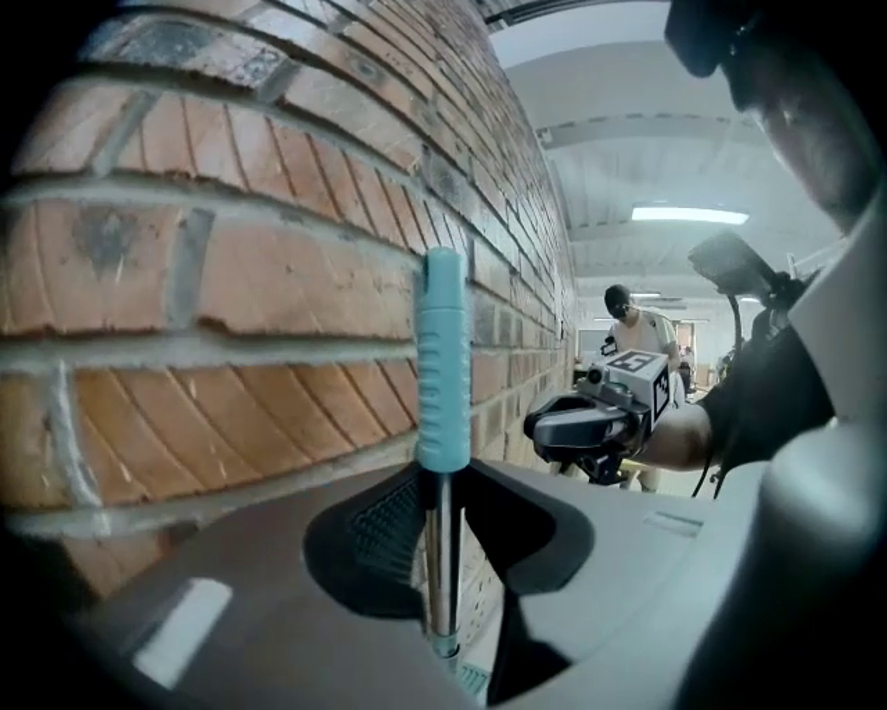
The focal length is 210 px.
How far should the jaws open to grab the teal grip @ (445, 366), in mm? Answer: About 23 mm across.
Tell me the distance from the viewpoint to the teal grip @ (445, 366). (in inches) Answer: It's 3.7 in away.
